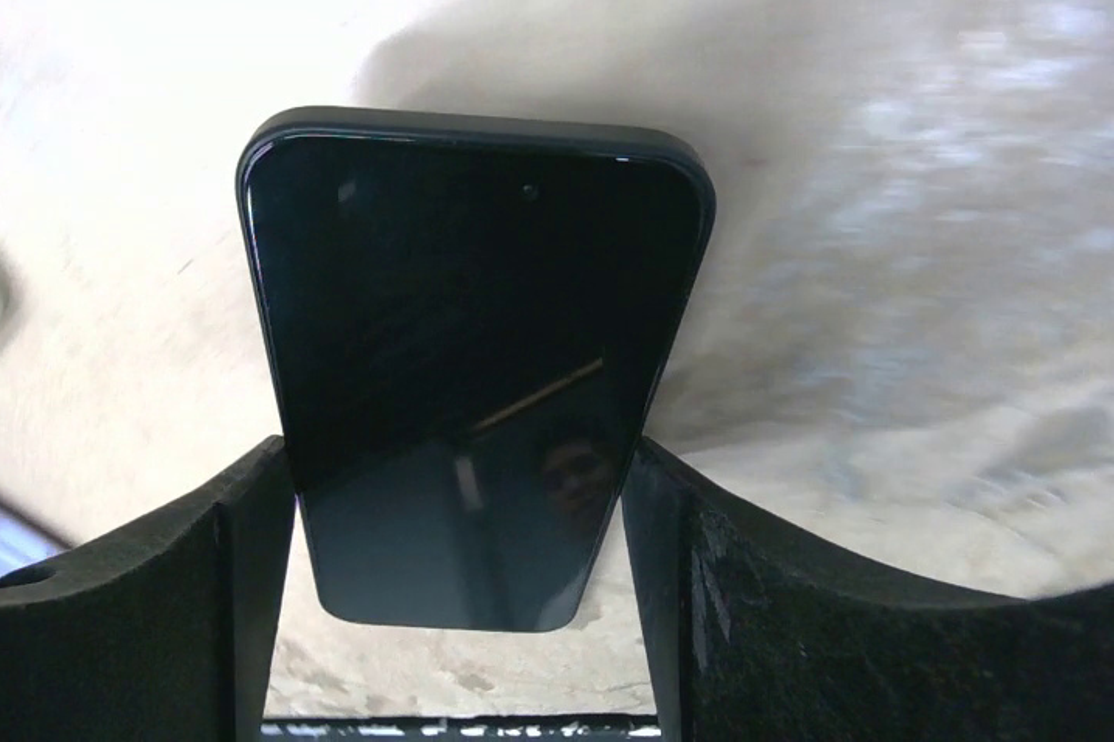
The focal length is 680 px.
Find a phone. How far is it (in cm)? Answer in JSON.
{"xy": [477, 246], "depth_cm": 10.2}
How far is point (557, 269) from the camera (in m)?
0.104
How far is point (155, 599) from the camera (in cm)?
7.8
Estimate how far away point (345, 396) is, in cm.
12.5
